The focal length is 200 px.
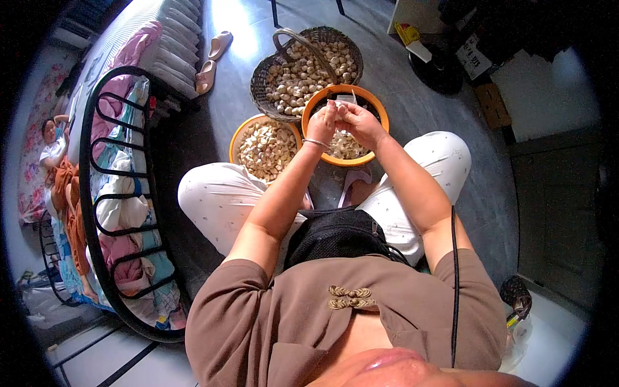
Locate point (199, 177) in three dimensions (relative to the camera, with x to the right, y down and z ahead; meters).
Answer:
(-0.236, -0.050, 0.382)

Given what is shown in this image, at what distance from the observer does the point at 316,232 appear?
0.374 m

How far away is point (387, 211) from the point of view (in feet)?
1.406

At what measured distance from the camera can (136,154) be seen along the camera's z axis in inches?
17.31

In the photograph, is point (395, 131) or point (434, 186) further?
point (395, 131)

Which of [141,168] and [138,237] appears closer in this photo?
[138,237]

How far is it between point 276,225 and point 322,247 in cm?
10.1

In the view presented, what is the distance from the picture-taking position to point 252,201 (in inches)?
16.81

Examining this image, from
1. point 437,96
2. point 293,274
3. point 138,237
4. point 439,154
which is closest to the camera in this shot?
point 293,274

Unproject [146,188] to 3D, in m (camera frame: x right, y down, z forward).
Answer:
(-0.500, -0.037, 0.458)

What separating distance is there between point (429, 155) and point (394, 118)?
561 millimetres

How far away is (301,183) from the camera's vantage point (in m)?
0.408

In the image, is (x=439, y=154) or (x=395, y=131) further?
(x=395, y=131)

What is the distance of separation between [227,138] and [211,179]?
0.601 meters

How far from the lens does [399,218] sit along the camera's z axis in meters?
0.414

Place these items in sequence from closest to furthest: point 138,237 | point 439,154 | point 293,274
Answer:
1. point 293,274
2. point 439,154
3. point 138,237

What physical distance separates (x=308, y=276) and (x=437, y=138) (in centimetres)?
39.2

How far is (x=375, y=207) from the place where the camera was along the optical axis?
1.482 ft

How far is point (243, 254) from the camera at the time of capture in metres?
0.288

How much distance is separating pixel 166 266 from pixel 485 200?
145.5 centimetres

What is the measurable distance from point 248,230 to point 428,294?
31.1cm

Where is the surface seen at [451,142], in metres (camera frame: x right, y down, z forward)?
(0.309, -0.124, 0.335)

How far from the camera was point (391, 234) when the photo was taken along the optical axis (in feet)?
1.370
